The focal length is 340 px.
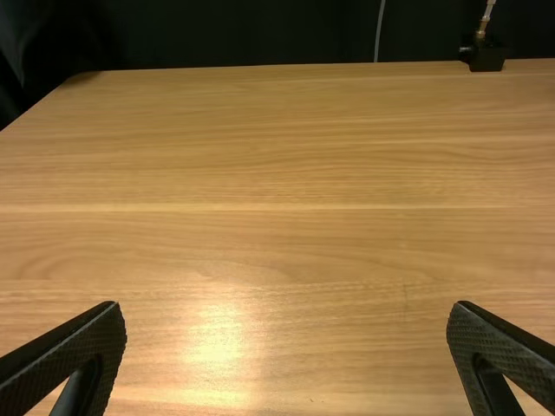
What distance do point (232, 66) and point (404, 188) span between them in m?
0.423

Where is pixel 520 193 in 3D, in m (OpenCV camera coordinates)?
(0.222, -0.012, 0.310)

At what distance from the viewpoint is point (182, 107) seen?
18.66 inches

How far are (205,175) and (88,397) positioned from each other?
0.987ft

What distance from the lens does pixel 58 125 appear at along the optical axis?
0.458 metres

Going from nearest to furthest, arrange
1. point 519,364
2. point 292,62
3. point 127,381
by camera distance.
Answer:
1. point 519,364
2. point 127,381
3. point 292,62

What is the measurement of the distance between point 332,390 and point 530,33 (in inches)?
25.81

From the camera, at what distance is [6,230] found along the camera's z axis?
31.0 centimetres

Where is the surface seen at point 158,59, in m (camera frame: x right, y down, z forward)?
(-0.225, -0.272, 0.622)

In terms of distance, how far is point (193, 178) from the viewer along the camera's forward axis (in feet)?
1.158

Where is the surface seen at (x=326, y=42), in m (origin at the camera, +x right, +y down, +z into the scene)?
(0.078, -0.277, 0.572)

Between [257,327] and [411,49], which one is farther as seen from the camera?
[411,49]

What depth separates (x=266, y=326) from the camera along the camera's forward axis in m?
0.228

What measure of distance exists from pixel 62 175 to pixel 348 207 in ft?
1.015

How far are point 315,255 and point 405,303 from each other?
7.5 cm

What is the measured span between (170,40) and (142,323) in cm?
53.2

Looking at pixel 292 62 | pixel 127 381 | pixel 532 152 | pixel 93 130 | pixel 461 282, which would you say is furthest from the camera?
pixel 292 62

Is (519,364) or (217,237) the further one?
(217,237)

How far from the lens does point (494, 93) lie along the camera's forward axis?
1.511 feet

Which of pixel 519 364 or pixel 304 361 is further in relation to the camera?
pixel 304 361

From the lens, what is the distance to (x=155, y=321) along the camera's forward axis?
0.234 metres

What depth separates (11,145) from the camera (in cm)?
42.5

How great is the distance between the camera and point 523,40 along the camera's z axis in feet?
1.842
